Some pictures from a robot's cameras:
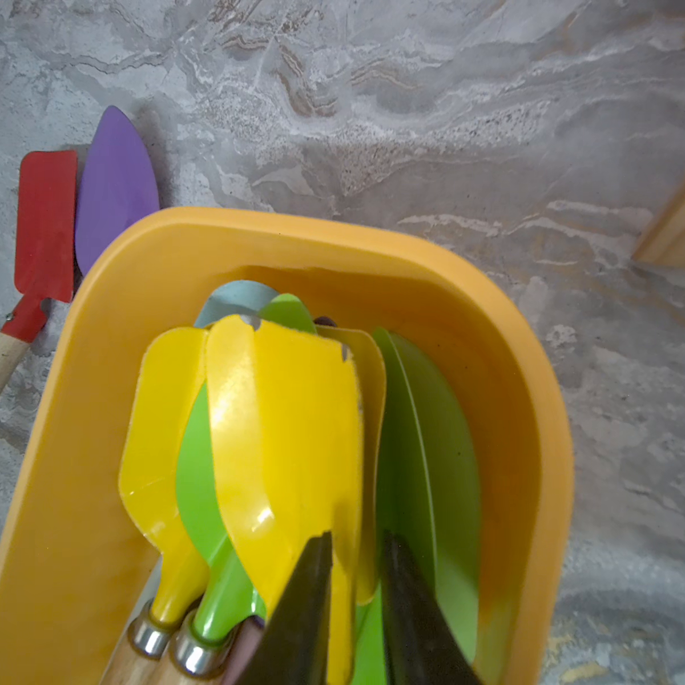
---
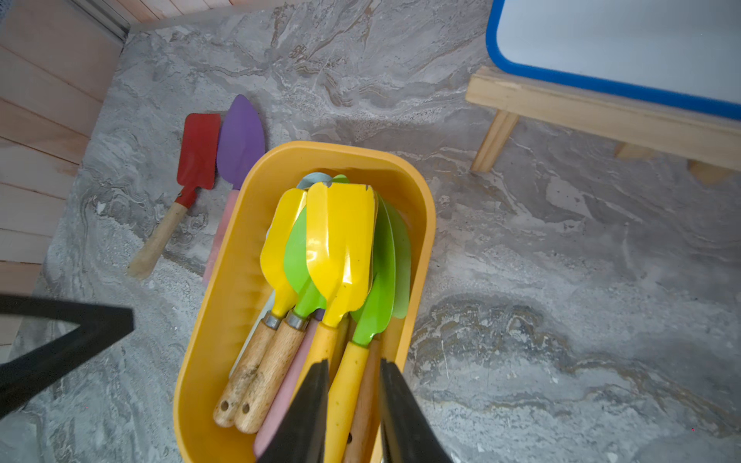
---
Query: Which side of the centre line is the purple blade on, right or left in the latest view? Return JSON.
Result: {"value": "left"}
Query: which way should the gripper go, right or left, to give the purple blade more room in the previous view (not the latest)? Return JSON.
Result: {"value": "right"}
